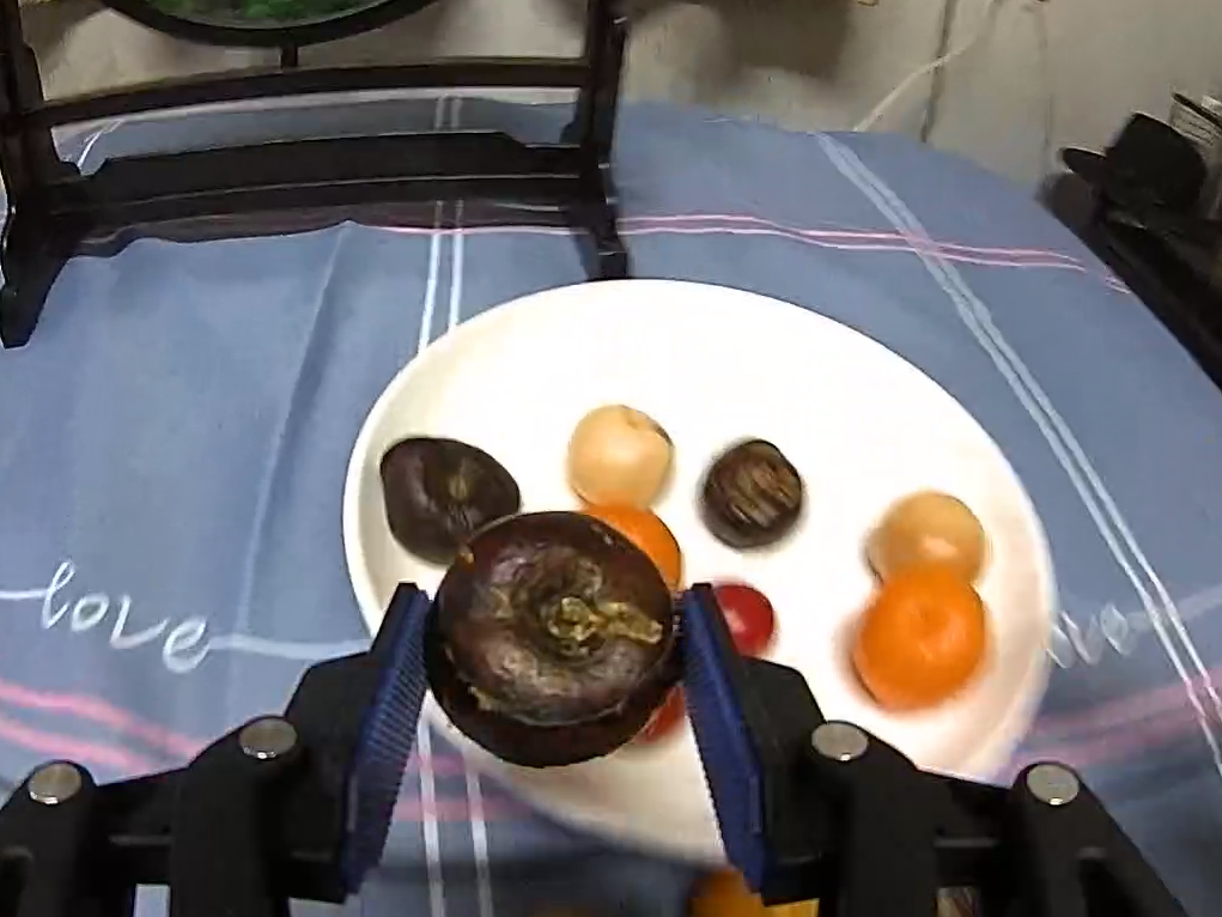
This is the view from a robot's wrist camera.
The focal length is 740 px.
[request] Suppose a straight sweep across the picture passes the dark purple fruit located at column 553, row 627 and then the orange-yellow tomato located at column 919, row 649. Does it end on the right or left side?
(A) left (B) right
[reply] B
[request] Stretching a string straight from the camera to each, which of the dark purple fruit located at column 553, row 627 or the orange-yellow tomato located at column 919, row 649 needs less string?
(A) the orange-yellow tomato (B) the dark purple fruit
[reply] B
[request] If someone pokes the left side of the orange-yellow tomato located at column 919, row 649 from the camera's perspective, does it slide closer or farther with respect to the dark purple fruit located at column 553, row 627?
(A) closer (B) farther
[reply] B
